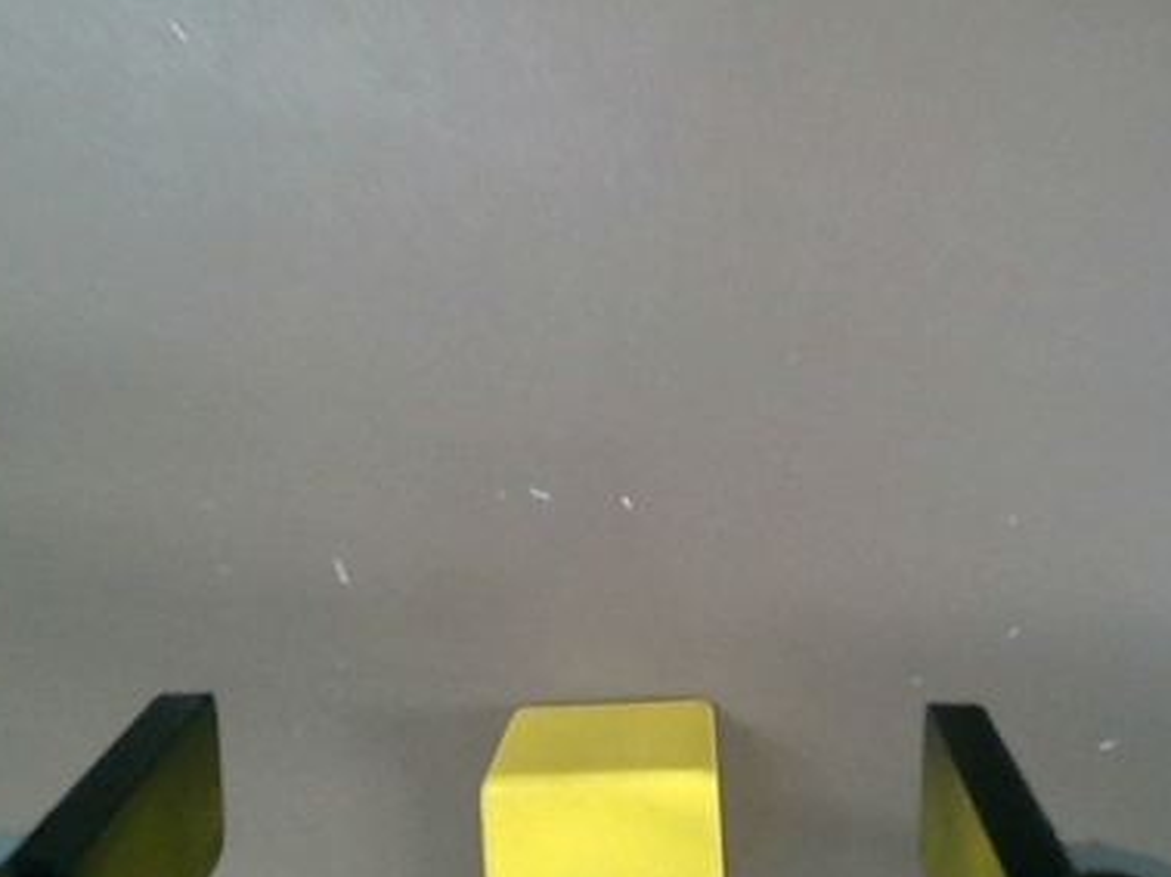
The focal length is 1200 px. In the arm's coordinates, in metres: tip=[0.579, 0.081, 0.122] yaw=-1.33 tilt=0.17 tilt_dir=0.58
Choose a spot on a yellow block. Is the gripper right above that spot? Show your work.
Yellow block: at (602, 794)
Going straight down, the gripper lands at: (645, 564)
Error right in the image ≈ -0.006 m
Error up in the image ≈ -0.040 m
Image right, in the arm's axes = (cos(yaw), sin(yaw)) = (cos(-1.33), sin(-1.33)) = (0.238, -0.971)
Image up, in the arm's axes = (-sin(yaw), cos(yaw)) = (0.971, 0.238)
Move = error right × image right + error up × image up = -0.006 × (0.238, -0.971) + (-0.040) × (0.971, 0.238) = (-0.040, -0.004) m
Goal = tip + move = (0.579, 0.081) + (-0.040, -0.004) = (0.539, 0.077) m
Distance to move = √((-0.040)² + (-0.004)²) = 0.040 m
Lined up (within 0.02 m)? 0.040 ≥ 0.02, so no
